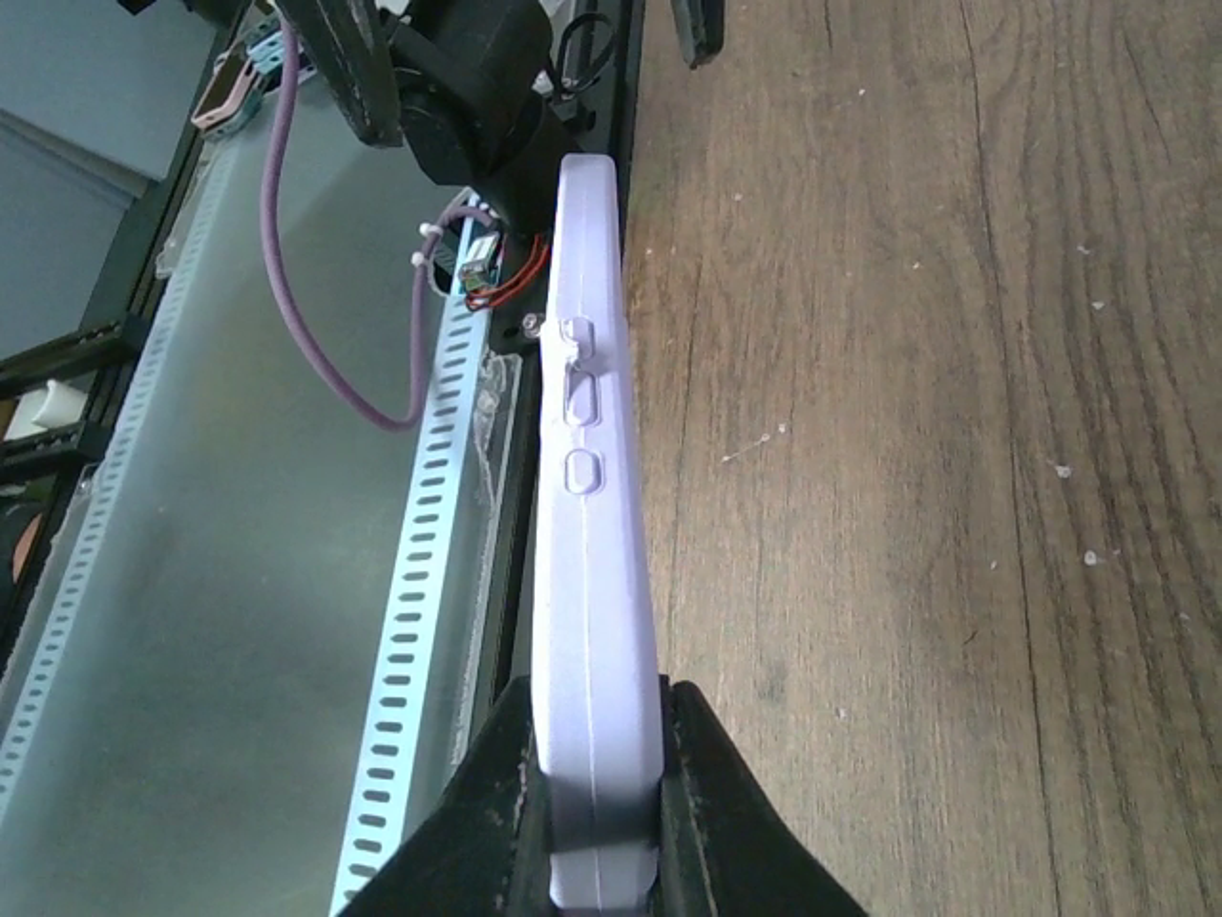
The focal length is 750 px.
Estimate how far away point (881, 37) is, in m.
0.385
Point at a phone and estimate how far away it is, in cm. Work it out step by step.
Pixel: (231, 81)
Opposite edges: (209, 127), (245, 55)
Apparent size = sqrt((245 - 209)**2 + (127 - 55)**2) = 80 px
Physical size ~ 8.6 cm
Distance = focal length * physical size / apparent size = 750 * 8.6 / 80 = 80.6 cm
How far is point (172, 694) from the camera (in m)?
0.476
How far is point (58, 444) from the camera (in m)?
0.654
